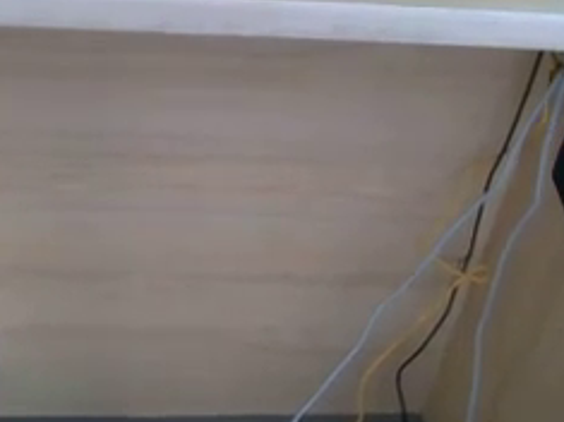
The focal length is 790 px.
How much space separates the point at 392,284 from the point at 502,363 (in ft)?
0.596

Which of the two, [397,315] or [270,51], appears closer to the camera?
[270,51]

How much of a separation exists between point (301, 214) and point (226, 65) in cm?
25.1

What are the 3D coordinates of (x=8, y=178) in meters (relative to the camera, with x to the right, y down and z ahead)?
(-0.342, -0.038, 0.942)

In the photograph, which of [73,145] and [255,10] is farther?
[73,145]

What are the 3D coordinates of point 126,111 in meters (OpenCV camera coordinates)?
(-0.186, -0.115, 0.905)

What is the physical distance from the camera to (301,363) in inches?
49.46

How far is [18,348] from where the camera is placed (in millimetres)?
1158

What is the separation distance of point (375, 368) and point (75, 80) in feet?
2.211

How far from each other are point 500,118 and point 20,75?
0.577 metres

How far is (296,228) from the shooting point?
106.3 centimetres

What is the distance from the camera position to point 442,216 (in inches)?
42.65

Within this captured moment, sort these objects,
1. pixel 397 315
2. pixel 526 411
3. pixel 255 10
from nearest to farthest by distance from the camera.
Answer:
pixel 255 10 < pixel 526 411 < pixel 397 315

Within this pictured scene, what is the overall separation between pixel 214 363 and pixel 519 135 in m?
0.572

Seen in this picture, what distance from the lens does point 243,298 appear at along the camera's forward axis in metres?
1.143

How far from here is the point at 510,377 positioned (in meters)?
1.068

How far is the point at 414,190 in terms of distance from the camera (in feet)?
3.428

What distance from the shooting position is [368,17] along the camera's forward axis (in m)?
0.355

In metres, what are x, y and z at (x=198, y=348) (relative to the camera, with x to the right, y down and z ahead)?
(-0.133, 0.215, 1.205)

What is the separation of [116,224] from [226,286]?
194mm

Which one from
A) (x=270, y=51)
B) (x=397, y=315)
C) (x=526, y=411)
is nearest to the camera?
(x=270, y=51)

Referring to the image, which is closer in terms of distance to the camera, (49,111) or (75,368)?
(49,111)

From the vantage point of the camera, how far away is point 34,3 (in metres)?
0.323
